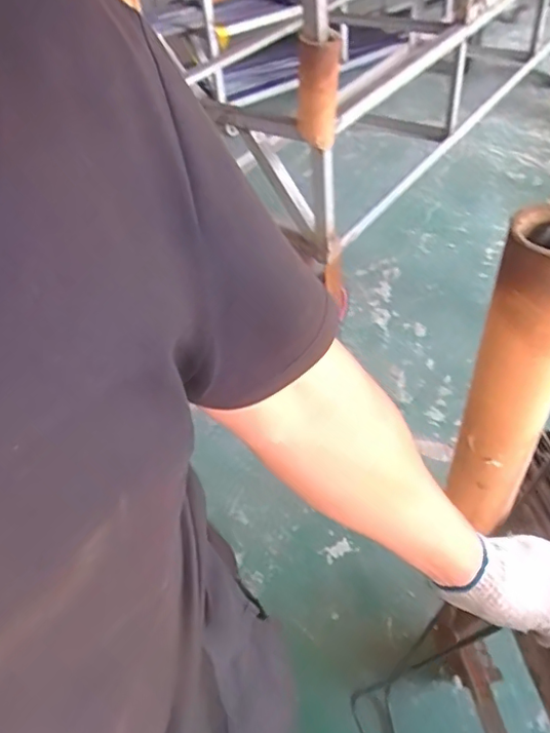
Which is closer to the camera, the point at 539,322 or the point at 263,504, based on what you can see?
the point at 539,322

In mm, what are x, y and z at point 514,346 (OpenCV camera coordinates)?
(245, -20, 601)

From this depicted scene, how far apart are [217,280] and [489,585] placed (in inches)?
14.95

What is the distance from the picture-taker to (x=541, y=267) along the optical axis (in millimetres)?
521

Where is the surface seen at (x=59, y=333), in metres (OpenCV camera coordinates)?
(-0.075, -0.012, 0.204)

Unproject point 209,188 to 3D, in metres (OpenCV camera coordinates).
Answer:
(-0.030, -0.081, 0.269)

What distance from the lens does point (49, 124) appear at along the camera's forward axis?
206 mm

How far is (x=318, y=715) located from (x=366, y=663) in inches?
5.84

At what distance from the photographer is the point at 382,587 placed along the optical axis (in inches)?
55.82

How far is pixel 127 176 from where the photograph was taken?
232 mm

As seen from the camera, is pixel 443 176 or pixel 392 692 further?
pixel 443 176

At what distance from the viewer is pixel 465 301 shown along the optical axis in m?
2.06

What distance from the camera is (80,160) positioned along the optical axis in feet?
0.70

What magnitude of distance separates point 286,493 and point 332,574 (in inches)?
10.30

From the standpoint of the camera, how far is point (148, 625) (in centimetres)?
26.1

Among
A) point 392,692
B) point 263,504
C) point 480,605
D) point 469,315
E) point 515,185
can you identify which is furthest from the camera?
point 515,185

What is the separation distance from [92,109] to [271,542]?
4.683 feet

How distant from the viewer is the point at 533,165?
255.7cm

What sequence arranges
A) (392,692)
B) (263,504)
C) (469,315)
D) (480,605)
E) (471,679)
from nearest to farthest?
(480,605)
(471,679)
(392,692)
(263,504)
(469,315)

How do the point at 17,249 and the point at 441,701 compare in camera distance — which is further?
the point at 441,701

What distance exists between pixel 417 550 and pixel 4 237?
0.42 m

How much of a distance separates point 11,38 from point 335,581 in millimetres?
1420

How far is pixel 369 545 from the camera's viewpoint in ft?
4.86
